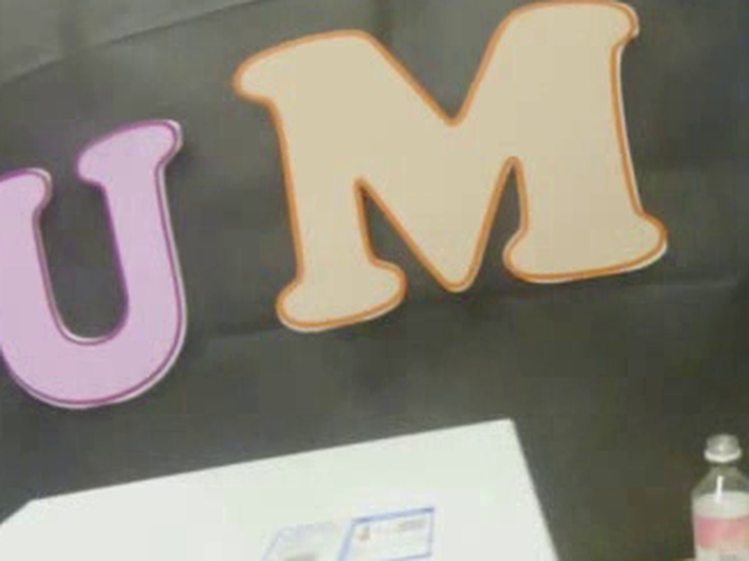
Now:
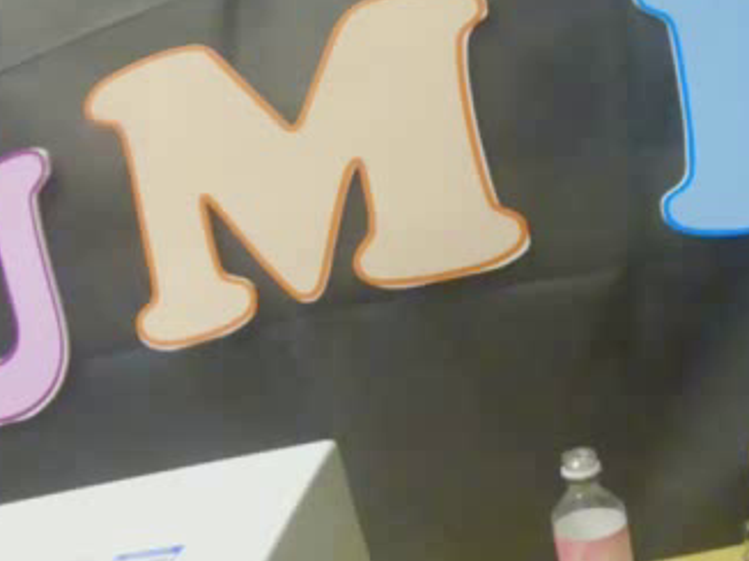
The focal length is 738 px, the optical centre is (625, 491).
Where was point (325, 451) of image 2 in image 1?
[506, 429]
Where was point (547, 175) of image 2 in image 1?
[681, 186]
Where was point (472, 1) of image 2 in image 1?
[625, 18]
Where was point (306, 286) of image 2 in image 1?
[457, 275]
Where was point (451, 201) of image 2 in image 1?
[599, 203]
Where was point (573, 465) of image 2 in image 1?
[717, 450]
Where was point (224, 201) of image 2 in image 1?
[379, 187]
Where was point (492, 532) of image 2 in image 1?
[627, 516]
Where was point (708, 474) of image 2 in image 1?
out of view
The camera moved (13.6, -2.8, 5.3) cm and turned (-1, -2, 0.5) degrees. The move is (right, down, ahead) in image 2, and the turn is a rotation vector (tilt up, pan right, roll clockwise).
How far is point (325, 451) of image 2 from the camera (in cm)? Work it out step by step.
Same point in image 1: (506, 429)
Lens distortion: too large to triangulate
Depth: about 45.8 cm
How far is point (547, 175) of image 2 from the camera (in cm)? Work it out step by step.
Same point in image 1: (681, 186)
Lens distortion: too large to triangulate
Depth: about 54.8 cm
